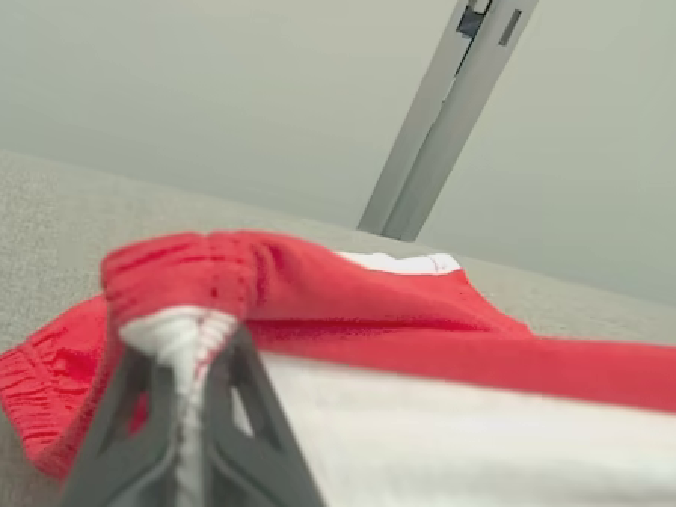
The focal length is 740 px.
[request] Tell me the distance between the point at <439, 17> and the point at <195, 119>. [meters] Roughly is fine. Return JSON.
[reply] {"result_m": 0.25}
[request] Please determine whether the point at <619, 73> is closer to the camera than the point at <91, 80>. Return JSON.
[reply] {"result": false}
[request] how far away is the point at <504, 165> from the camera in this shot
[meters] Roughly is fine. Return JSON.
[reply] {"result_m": 0.86}
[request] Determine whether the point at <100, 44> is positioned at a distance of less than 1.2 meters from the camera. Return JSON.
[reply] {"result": true}
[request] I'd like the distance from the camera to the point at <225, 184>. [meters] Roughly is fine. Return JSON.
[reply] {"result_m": 0.79}
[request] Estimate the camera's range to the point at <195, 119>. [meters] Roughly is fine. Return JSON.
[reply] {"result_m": 0.75}
